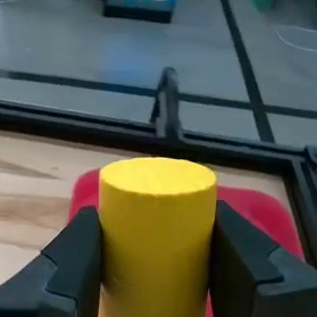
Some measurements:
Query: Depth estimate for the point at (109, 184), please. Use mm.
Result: 85 mm.
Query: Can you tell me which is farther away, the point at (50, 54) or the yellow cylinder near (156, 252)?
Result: The point at (50, 54).
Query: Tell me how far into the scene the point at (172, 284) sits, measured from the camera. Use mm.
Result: 85 mm.
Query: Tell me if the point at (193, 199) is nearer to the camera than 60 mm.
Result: Nope.
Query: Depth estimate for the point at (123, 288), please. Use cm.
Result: 8.7 cm.
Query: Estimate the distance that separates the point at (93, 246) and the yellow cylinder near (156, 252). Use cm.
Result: 1.4 cm.
